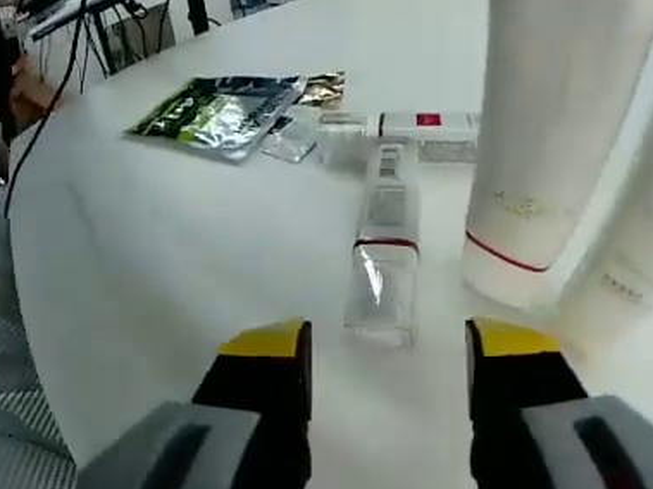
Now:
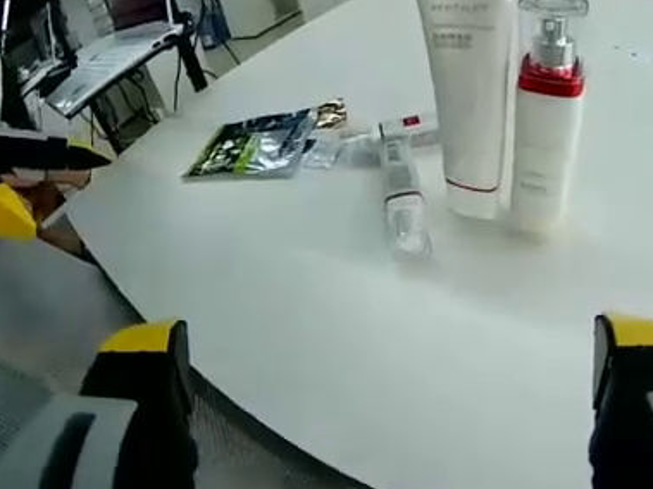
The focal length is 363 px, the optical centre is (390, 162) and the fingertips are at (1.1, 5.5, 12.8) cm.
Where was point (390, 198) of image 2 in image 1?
[366, 243]
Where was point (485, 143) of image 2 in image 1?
[553, 186]
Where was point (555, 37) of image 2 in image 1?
out of view
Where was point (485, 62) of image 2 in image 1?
[614, 18]
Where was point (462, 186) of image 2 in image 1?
[489, 250]
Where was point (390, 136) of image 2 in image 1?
[391, 137]
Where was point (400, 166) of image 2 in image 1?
[394, 188]
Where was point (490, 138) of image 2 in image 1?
[567, 179]
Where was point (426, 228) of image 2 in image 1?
[413, 306]
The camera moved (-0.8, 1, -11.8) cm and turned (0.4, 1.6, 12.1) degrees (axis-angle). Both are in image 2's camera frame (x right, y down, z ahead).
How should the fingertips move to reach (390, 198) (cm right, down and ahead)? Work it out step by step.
In image 1: (366, 243)
Lens distortion: small
With the camera's turn undone = (366, 243) rotated by (-0.4, -1.6, -12.1) degrees = (374, 250)
Parallax in y = 250 - 198 = 52 px
Pixels from centre = 250 - 162 = 88 px
Depth = (focal length · move down - pixels from centre · move ahead) / parallax = (363 · 1 - 88 · (-11.8)) / 52 = (363 - (-1038.4)) / 52 = 1401.4 / 52 = 27.0 cm
Right of the camera = (x - centre x) · depth / focal length = (390 - 390) · 27.0 / 363 = 0.0 cm
Down from the camera = (y - centre y) · depth / focal length = (198 - 162) · 27.0 / 363 = 2.7 cm
Offset = (right, down, depth) - fingertips = (0.0, 2.7, 27.0) - (1.1, 5.5, 12.8) = (-1.1, -2.8, 14.2) cm
If I closed now, would that point be between the fingertips? no
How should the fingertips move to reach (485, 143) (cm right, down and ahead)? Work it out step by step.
In image 1: (553, 186)
Lens distortion: too large to triangulate
Depth by eye ≈ 22.8 cm
Right of the camera = (x - centre x) · depth / focal length = (485 - 390) · 22.8 / 363 = 6.0 cm
Down from the camera = (y - centre y) · depth / focal length = (143 - 162) · 22.8 / 363 = -1.2 cm
Offset = (right, down, depth) - fingertips = (6.0, -1.2, 22.8) - (1.1, 5.5, 12.8) = (4.9, -6.7, 10.0) cm
If I closed now, would that point be between the fingertips? no
